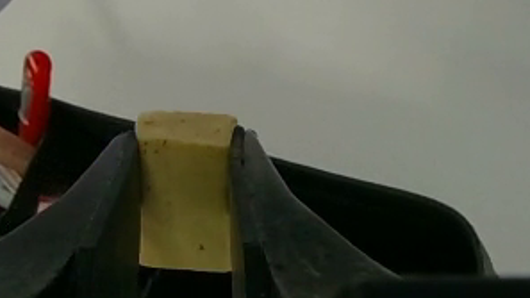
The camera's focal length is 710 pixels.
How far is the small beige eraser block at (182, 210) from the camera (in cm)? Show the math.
Actual size ≈ 3.3 cm
Edges: (181, 268), (186, 112)
Size in the image = √((186 − 181)² + (268 − 112)²) = 156 px
Depth = focal length × actual size / size in the image = 710 × 3.3 / 156 = 15.0 cm
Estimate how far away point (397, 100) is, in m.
0.292
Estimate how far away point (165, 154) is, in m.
0.140
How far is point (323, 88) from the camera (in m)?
0.312
